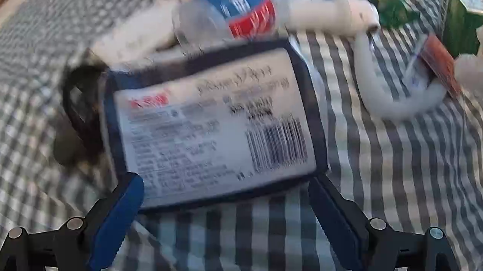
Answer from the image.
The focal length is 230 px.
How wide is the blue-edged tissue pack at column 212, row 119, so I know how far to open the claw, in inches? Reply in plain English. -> The width across the blue-edged tissue pack at column 212, row 119 works out to 3.2 inches.
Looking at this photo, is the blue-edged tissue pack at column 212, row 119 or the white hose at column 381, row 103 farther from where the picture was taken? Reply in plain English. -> Measured from the camera, the farther of the blue-edged tissue pack at column 212, row 119 and the white hose at column 381, row 103 is the white hose.
